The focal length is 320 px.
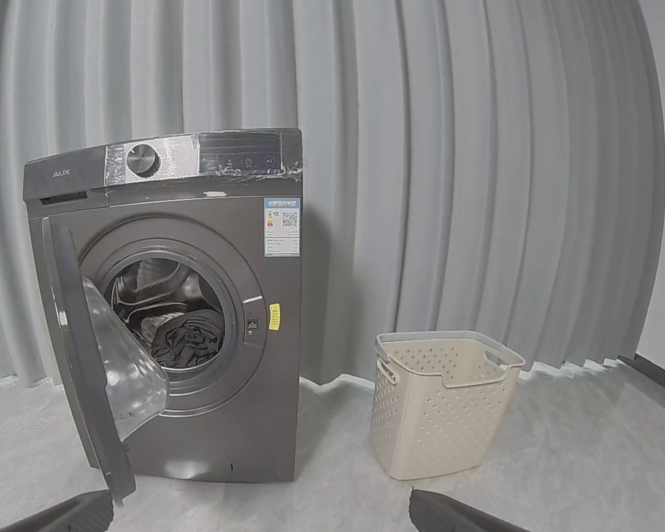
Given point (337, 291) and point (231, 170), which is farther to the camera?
point (337, 291)

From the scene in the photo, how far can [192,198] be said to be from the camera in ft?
1.835

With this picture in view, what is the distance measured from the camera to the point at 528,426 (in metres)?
1.053

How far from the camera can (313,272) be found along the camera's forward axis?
1.186m

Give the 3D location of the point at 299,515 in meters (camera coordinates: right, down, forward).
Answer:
(-0.053, 0.594, 0.621)

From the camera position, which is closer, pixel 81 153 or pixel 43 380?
pixel 81 153

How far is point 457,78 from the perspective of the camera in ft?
3.823

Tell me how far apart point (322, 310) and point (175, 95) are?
950mm

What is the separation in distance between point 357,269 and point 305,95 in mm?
655

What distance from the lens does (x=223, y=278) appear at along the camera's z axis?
0.602m

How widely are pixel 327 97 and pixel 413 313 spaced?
0.857 meters

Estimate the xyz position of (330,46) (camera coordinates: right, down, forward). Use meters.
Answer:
(0.028, -0.763, 1.041)

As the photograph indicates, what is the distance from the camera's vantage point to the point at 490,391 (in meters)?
0.772

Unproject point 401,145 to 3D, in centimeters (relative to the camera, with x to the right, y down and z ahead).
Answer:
(25.3, -42.9, 115.7)

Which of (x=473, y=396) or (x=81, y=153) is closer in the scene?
(x=81, y=153)

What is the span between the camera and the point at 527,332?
1420 millimetres

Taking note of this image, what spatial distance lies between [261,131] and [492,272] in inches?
44.50

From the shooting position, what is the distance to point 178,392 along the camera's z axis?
62.1 centimetres

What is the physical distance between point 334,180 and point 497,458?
3.484ft

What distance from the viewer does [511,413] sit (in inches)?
44.82

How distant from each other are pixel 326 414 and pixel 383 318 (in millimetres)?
436

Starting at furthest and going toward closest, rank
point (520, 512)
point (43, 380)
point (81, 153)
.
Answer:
1. point (43, 380)
2. point (520, 512)
3. point (81, 153)

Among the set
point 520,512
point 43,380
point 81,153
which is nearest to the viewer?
point 81,153
